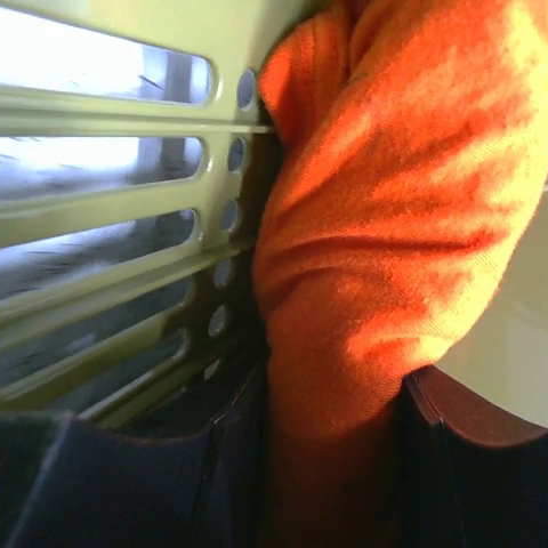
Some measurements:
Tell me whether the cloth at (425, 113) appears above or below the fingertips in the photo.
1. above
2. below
1.
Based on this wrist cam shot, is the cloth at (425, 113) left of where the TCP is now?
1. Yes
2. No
2.
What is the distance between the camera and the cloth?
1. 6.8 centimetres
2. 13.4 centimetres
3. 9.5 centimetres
3.
